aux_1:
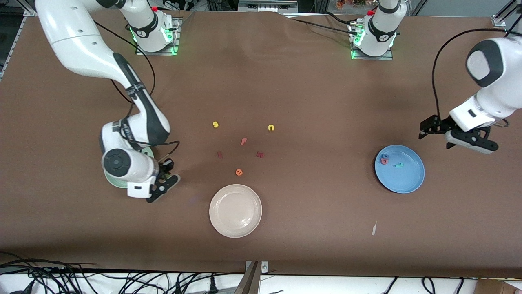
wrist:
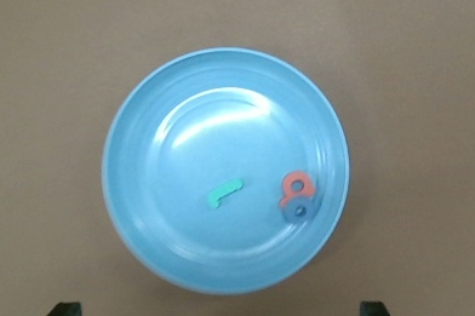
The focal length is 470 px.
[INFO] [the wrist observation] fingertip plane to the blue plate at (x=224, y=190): 23 cm
